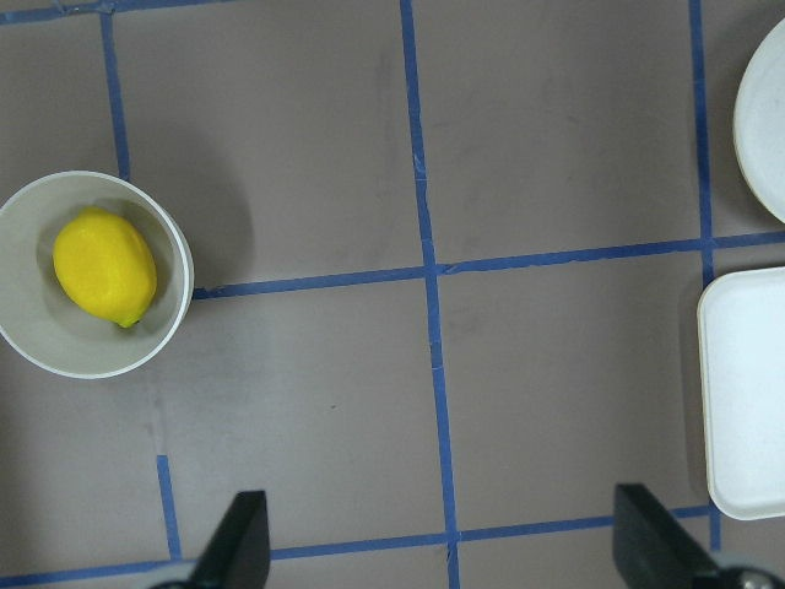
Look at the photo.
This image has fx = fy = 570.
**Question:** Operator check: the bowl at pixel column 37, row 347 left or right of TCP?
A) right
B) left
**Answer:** B

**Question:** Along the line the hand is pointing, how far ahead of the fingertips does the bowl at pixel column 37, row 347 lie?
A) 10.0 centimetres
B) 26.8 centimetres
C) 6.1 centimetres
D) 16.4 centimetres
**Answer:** B

